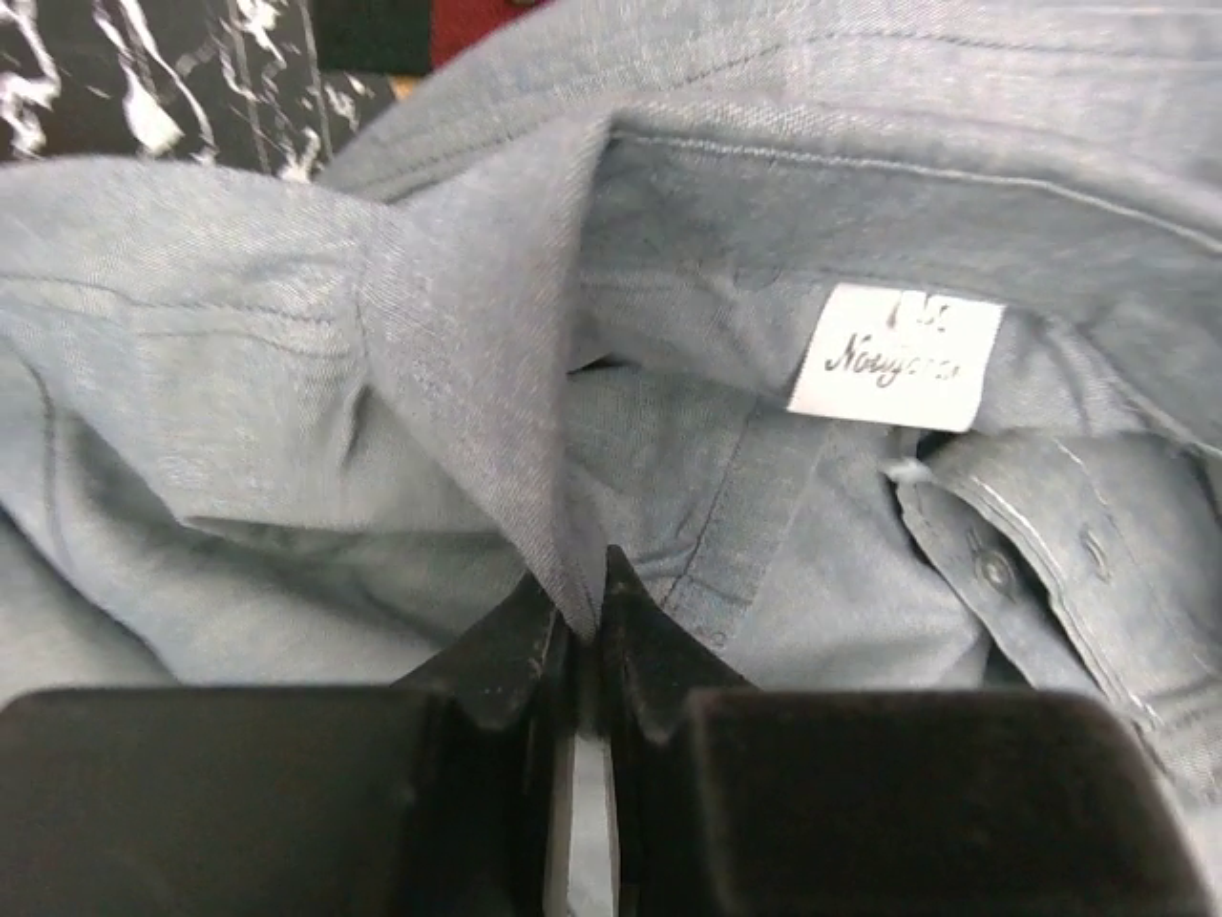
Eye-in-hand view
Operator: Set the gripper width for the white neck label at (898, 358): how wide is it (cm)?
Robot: 3.2 cm or so.
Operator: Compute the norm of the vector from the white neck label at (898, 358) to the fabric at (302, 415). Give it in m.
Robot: I'd say 0.107 m.
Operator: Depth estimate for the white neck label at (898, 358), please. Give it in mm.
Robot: Around 129 mm.
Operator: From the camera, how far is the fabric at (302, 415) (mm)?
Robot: Somewhere near 136 mm.
